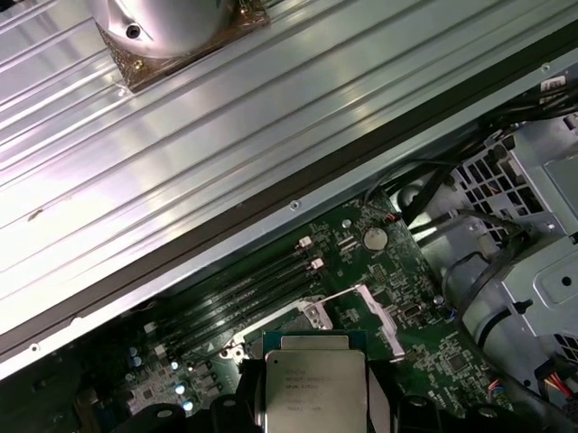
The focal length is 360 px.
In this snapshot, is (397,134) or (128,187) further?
(128,187)

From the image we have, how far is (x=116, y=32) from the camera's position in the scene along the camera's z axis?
33.3 cm

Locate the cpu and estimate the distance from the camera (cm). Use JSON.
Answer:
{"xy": [315, 382], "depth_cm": 14.2}

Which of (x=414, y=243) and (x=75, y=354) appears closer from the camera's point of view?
(x=75, y=354)

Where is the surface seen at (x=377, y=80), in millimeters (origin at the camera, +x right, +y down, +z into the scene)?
(88, -141, 355)

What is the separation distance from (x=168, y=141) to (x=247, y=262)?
15.2 cm

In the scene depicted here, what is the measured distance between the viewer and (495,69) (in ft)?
0.56

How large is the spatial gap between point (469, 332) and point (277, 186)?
0.23 m

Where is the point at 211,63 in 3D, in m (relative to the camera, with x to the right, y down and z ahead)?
(-0.079, -0.162, 0.363)

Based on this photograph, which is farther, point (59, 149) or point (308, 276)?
point (59, 149)

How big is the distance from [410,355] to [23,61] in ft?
1.59

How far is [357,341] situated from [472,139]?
0.22m

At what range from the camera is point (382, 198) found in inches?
12.42

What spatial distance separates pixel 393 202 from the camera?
1.090 ft

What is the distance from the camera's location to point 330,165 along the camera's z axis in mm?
169

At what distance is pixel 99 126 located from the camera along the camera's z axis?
36.4 cm

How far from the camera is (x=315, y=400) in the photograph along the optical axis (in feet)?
0.46

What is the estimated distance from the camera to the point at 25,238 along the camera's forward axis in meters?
0.35
